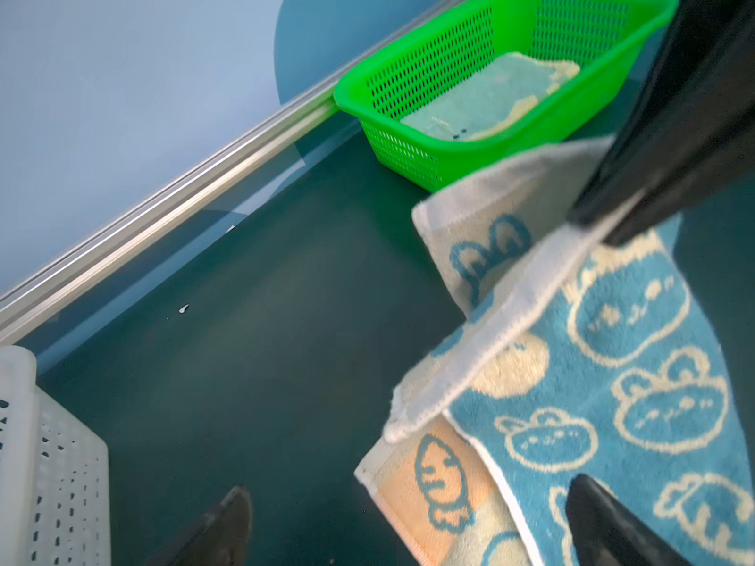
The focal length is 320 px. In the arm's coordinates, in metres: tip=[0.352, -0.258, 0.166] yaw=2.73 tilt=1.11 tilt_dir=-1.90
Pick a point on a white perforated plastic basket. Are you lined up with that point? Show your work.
White perforated plastic basket: at (32, 458)
Where the gripper would land, going straight down: (439, 526)
Offset right in the image ≈ -0.254 m
Offset up in the image ≈ 0.034 m
Image right, in the arm's axes = (cos(yaw), sin(yaw)) = (cos(2.73), sin(2.73)) = (-0.916, 0.400)
Image up, in the arm's axes = (-sin(yaw), cos(yaw)) = (-0.400, -0.916)
Move = offset right * image right + offset up * image up = -0.254 * (-0.916, 0.400) + 0.034 * (-0.400, -0.916) = (0.219, -0.133) m
New position = tip + move = (0.352, -0.258) + (0.219, -0.133) = (0.571, -0.391) m
Distance to move = sqrt(0.219^2 + (-0.133)^2) = 0.256 m
Lined up (within 0.02 m)? 0.256 >= 0.02, so no
